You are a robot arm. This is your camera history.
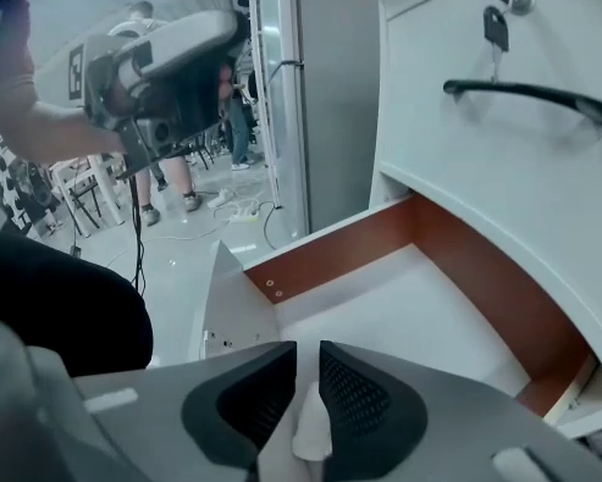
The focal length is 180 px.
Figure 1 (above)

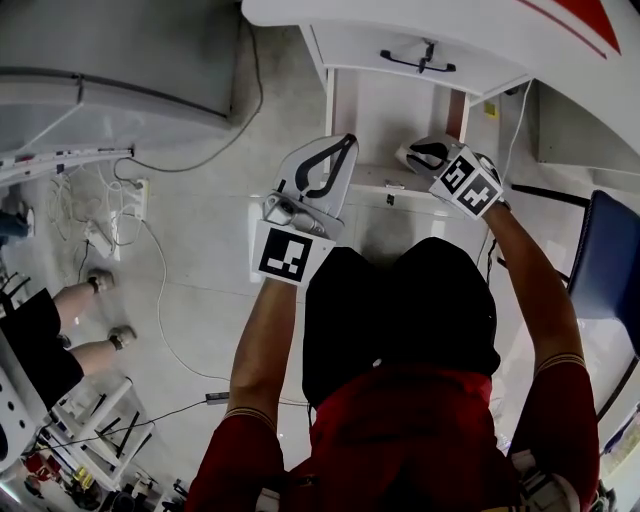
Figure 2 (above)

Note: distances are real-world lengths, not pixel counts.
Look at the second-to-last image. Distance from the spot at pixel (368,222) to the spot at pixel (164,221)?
Around 154.7 centimetres.
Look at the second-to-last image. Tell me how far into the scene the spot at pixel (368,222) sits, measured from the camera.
Somewhere near 23.9 centimetres.
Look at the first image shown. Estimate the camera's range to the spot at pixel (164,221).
126.2 centimetres.
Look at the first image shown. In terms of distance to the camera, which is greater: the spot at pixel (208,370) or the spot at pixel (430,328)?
The spot at pixel (430,328) is further away.
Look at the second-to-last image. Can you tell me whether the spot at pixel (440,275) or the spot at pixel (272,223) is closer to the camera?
The nearer one is the spot at pixel (440,275).
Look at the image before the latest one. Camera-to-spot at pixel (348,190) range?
68.6 centimetres.
